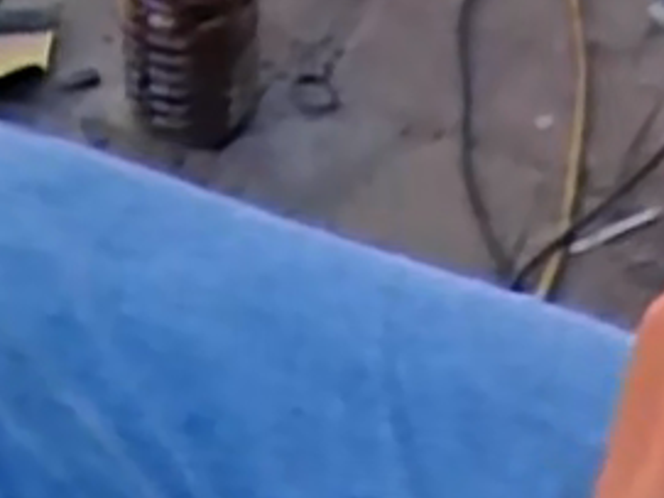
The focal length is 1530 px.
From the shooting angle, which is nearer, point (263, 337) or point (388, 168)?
point (263, 337)

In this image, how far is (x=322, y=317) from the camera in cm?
48.8

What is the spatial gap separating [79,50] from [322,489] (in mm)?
778

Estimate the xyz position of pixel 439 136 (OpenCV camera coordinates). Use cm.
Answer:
(8.2, -8.6, 117.2)

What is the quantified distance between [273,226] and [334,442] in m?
0.080

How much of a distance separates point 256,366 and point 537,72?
755 mm

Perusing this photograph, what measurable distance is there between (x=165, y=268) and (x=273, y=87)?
724 mm

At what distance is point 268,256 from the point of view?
50.1cm

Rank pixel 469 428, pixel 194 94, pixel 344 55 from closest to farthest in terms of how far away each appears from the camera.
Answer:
1. pixel 469 428
2. pixel 194 94
3. pixel 344 55

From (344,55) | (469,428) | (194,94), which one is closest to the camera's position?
(469,428)

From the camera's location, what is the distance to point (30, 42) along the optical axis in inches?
45.96

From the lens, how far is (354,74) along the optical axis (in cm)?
120.6

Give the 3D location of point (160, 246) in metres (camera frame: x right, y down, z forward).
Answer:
(-0.055, -0.001, 0.494)

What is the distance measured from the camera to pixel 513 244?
113.2 cm

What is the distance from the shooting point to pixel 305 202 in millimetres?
1160

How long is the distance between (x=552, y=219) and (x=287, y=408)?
26.71 inches

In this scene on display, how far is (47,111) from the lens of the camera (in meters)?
1.166

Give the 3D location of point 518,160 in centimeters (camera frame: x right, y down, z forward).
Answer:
(13.8, -6.5, 114.5)

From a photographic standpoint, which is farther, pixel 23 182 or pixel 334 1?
pixel 334 1

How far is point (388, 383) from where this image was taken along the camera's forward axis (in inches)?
18.74

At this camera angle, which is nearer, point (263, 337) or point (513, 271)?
point (263, 337)

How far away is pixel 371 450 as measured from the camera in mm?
471

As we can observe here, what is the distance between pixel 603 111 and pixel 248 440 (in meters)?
0.752
